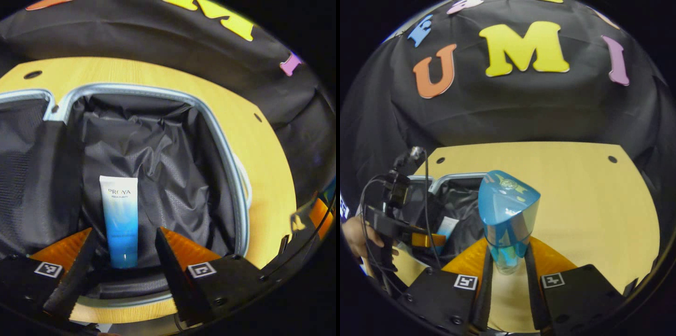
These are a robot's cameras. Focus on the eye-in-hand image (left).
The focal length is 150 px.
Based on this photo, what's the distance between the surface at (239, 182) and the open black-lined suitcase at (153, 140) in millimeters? 147 mm
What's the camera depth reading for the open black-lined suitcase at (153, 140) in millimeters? 232 mm
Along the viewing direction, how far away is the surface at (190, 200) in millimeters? 218 mm
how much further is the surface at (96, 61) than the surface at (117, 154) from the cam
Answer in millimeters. 90 mm
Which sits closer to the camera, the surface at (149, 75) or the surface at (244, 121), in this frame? The surface at (149, 75)
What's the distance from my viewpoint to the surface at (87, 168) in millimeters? 170 mm
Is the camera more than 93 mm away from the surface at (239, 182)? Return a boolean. True
